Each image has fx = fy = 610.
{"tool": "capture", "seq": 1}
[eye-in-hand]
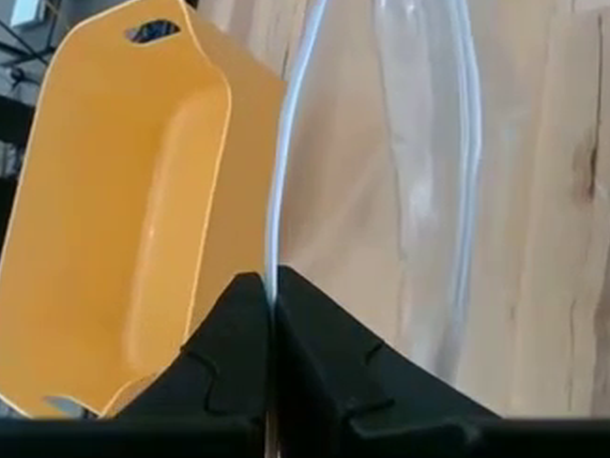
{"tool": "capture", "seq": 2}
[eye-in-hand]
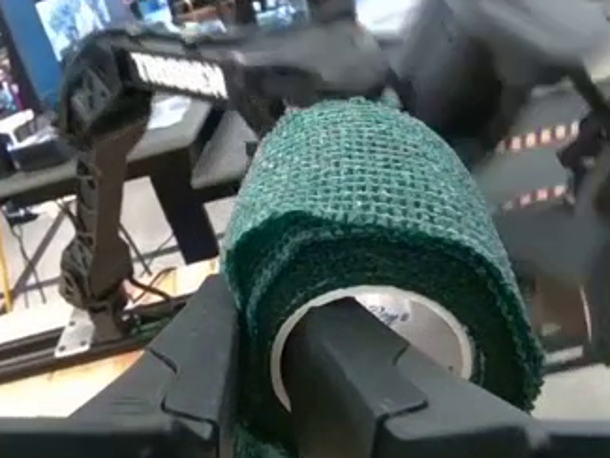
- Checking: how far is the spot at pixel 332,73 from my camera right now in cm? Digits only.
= 30.9
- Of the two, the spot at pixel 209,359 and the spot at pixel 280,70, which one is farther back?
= spot at pixel 280,70
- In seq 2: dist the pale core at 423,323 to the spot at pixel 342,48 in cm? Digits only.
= 26.2
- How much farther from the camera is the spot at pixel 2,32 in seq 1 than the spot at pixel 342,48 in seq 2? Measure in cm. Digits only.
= 245.1
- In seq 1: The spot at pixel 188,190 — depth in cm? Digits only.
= 48.8
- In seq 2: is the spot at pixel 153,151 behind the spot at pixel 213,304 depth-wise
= Yes
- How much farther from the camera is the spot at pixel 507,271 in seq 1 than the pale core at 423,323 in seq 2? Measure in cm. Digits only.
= 22.3
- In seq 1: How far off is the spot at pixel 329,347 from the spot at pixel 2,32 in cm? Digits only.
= 324.7
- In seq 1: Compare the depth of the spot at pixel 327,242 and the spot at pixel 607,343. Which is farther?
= spot at pixel 327,242
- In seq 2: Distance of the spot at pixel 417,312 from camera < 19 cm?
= Yes
